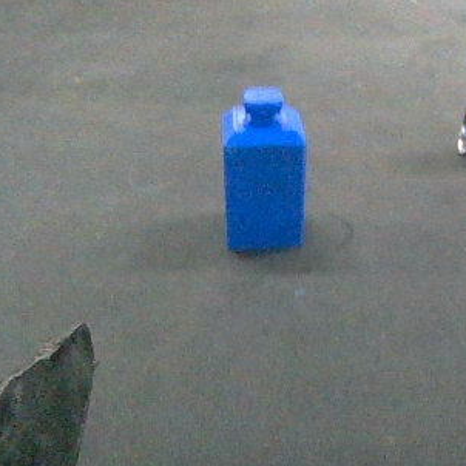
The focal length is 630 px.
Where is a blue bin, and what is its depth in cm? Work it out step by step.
Pixel: (266, 145)
Endpoints: (262, 87), (268, 248)
Span in the image = √((268 - 262)² + (248 - 87)²) = 161 px
Real span ≈ 9.5 cm
Depth = focal length · real span / span in the image = 630 · 9.5 / 161 = 37.2 cm
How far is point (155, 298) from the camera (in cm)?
33.9
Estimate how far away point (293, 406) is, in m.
0.28
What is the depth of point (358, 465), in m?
0.26
